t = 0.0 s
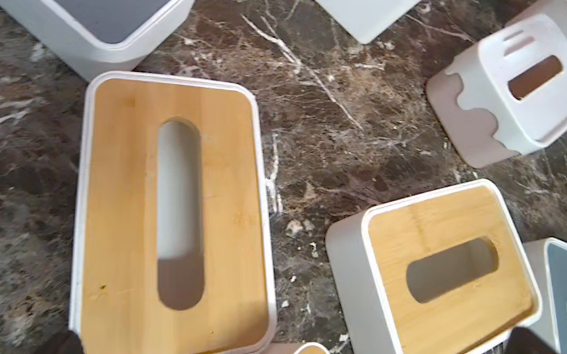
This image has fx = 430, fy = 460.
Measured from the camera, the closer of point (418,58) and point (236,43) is point (236,43).
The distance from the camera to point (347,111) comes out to 45 cm.
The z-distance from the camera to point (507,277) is 41 cm.
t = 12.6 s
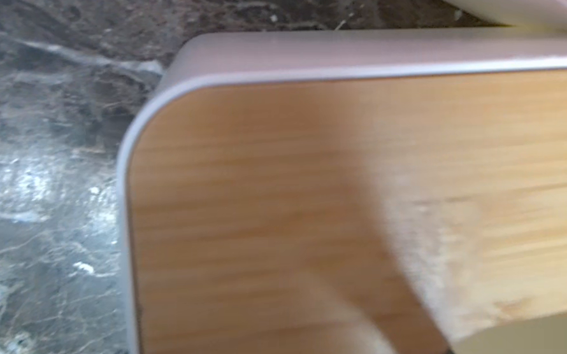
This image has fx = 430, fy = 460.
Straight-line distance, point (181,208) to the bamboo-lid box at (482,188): 5 cm.
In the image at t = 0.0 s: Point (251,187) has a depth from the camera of 31 cm.
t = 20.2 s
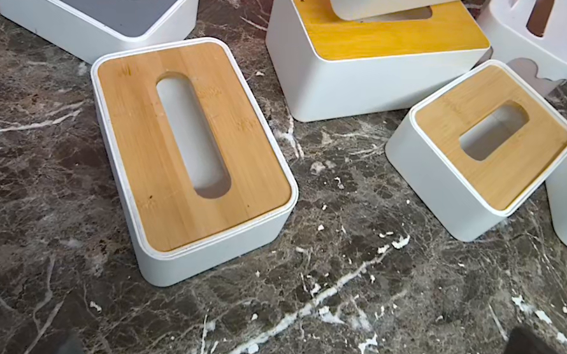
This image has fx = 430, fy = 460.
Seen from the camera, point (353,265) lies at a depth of 39 cm.
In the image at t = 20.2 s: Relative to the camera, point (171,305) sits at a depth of 34 cm.
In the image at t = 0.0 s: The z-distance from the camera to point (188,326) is 28 cm.
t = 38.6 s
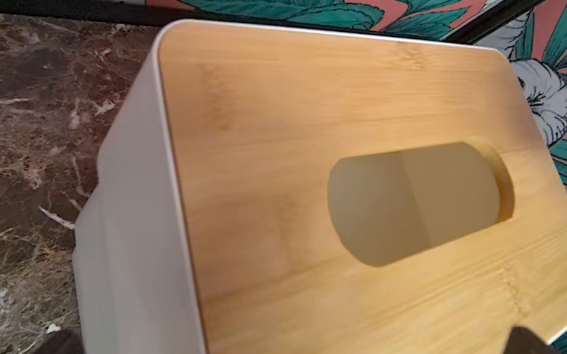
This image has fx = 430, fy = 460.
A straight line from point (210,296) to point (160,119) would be 5 cm long.
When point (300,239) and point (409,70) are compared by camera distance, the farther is point (409,70).
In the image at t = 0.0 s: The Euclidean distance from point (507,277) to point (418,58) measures 26 cm.
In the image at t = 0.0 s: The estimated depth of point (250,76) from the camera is 41 cm.
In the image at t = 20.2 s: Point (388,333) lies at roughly 37 cm from the camera.
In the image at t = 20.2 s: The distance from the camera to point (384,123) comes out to 48 cm.
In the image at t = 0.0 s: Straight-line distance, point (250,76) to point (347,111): 11 cm.
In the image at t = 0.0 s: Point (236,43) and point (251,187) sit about 17 cm from each other.
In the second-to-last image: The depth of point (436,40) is 42 cm.
